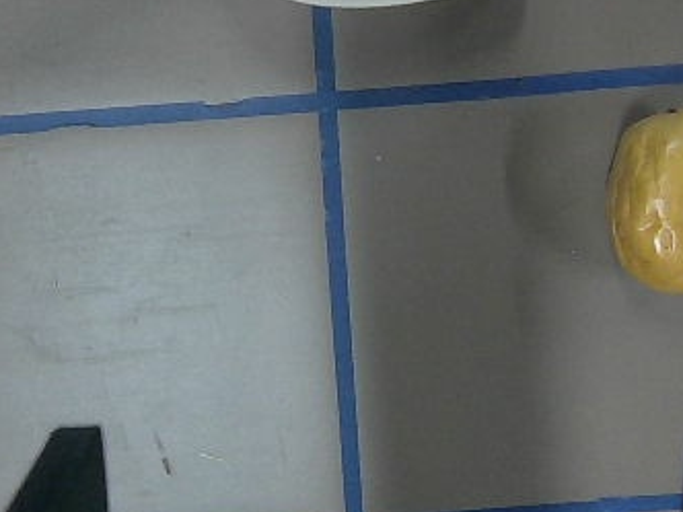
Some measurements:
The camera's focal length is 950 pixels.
Q1. From the camera, how far is the point at (x=208, y=175) in centimeters?
A1. Estimated at 49.4 cm.

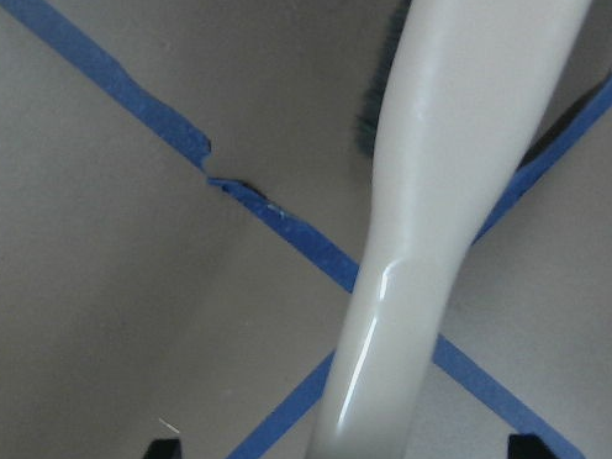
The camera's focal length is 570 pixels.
Q2. From the camera, how far is the point at (x=511, y=270) in centimeters?
A2. Estimated at 20.1 cm.

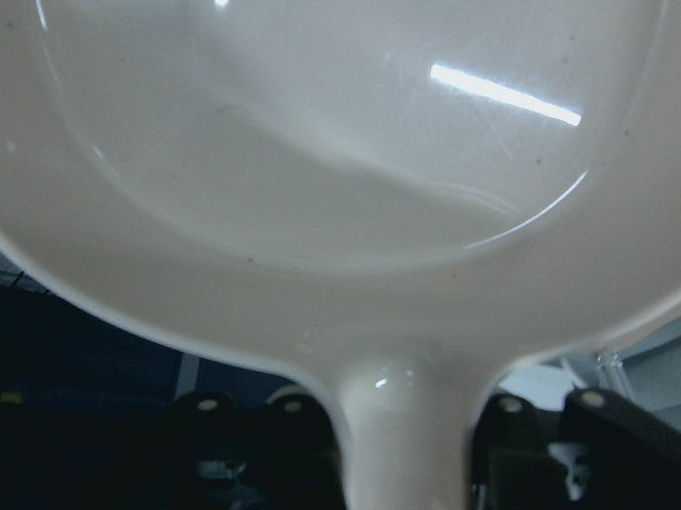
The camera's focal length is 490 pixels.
Q3. From the camera, how far is the point at (x=380, y=286) in centimeters?
A3. Estimated at 16.2 cm.

